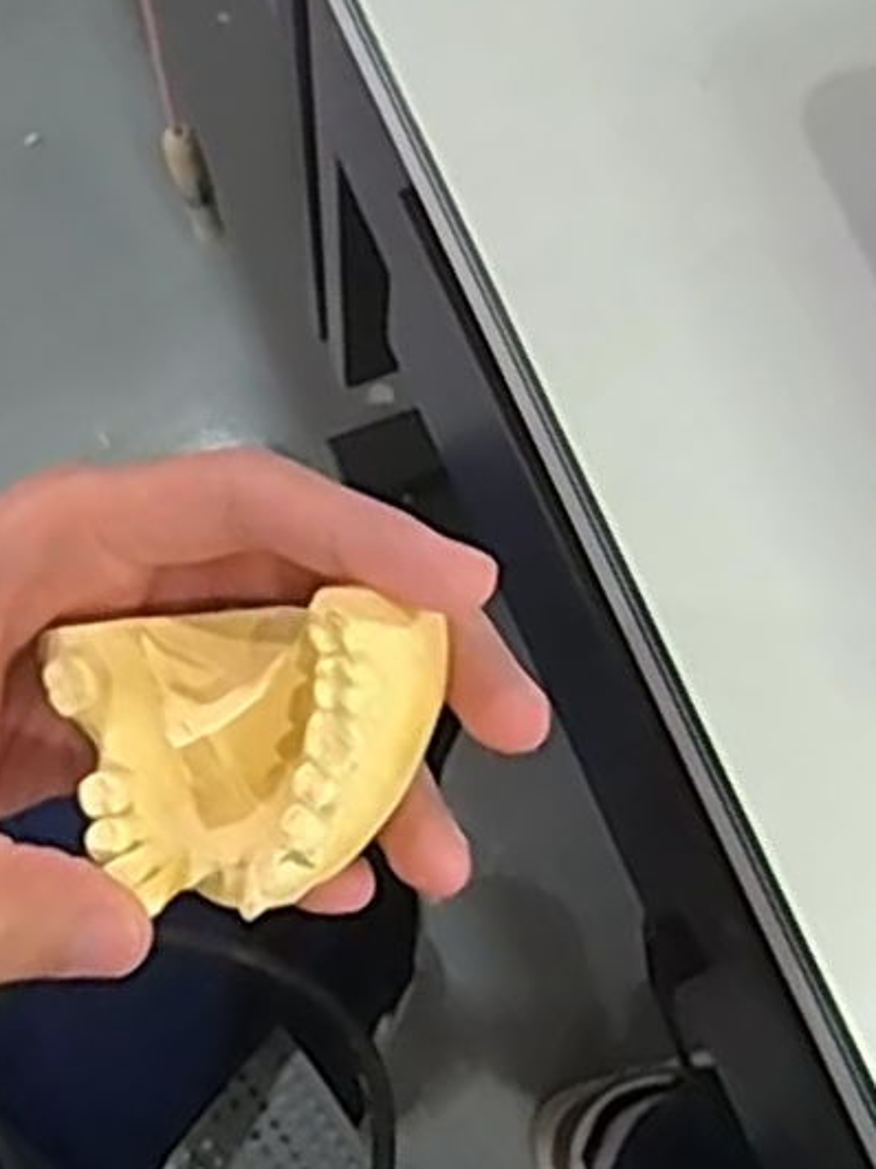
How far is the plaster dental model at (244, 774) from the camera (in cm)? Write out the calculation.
Opposite edges: (40, 677), (450, 677)
Real size ≈ 7.1 cm
Size in the image = 450 − 40 = 410 px
Focal length ≈ 1480 px
Distance from the camera = focal length × real size ÷ size in the image = 1480 × 7.1 ÷ 410 = 25.6 cm
